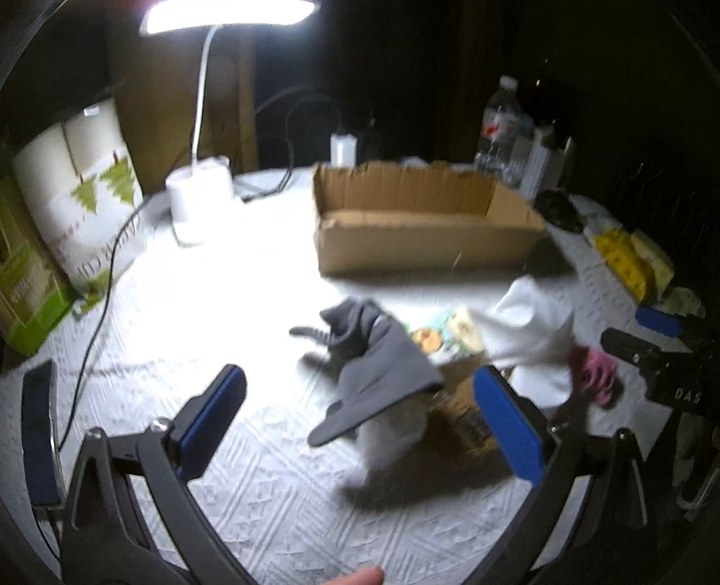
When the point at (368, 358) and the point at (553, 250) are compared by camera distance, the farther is the point at (553, 250).
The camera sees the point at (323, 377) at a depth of 202 mm.
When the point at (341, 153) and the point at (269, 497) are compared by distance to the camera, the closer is the point at (269, 497).
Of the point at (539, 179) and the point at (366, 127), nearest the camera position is the point at (366, 127).
